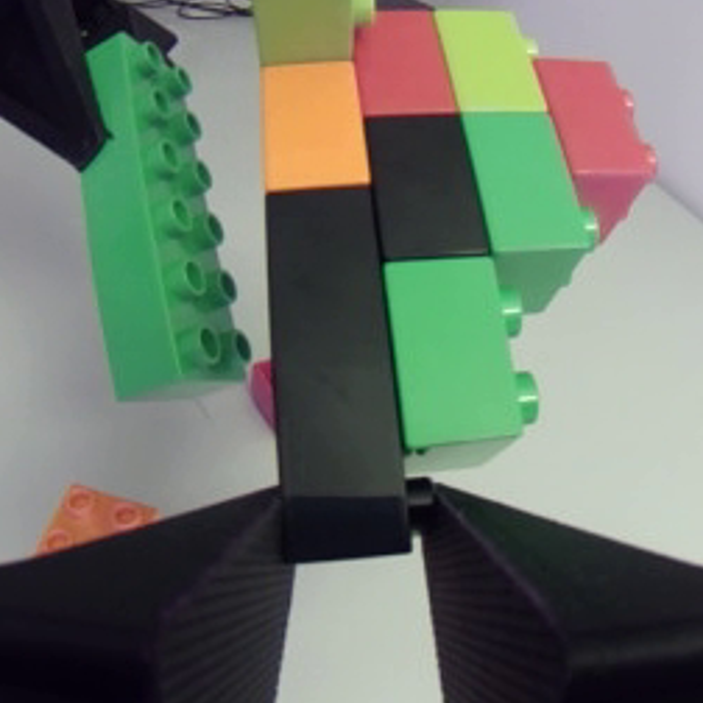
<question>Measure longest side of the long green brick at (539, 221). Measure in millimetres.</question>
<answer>41</answer>
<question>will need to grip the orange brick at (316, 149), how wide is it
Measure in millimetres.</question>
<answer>22</answer>
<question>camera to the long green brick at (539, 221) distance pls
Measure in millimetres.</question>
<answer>128</answer>
